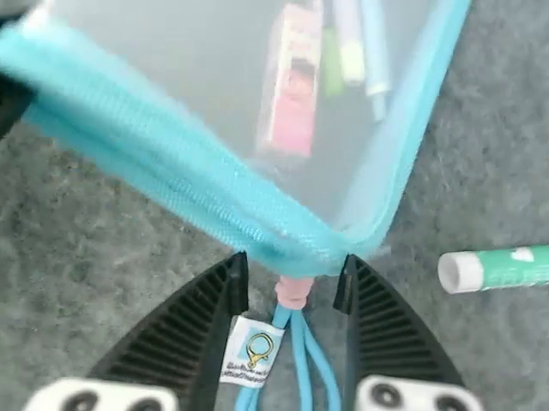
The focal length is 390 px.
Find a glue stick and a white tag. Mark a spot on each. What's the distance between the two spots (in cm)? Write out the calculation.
Glue stick: pixel (466, 271), depth ≈ 18.5 cm
White tag: pixel (254, 340), depth ≈ 18.4 cm
Offset across the image ≈ 10.5 cm
Depth offset = 18.5 - 18.4 = 0.1 cm
Straight-line distance = √(offset across the image² + depth offset²) = √(10.5² + 0.1²) = 10.5 cm
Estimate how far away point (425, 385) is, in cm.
7.9
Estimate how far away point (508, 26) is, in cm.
20.5
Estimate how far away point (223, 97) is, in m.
0.178
